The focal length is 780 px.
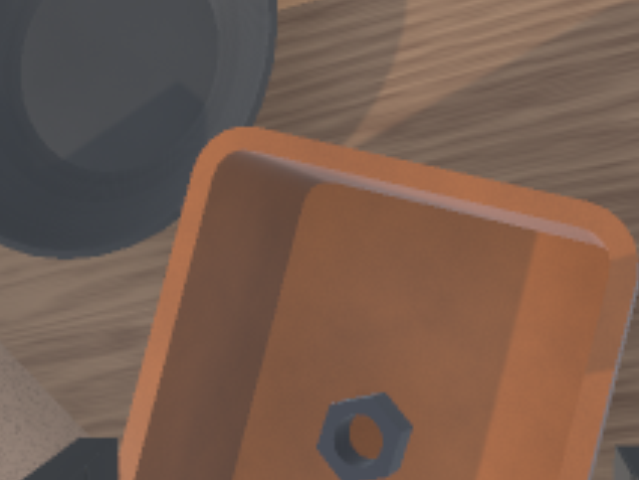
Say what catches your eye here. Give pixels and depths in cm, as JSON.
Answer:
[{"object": "nut", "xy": [345, 451], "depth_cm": 26.1}, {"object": "plate", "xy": [88, 43], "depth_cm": 32.3}, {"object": "bin", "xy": [345, 324], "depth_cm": 27.2}]

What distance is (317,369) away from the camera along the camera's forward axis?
27.5 cm

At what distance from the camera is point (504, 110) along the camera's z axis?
0.846ft

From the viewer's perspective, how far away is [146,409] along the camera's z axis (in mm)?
230

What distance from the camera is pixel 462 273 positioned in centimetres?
25.7

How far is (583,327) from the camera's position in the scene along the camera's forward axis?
0.239 metres

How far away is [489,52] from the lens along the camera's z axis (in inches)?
10.30
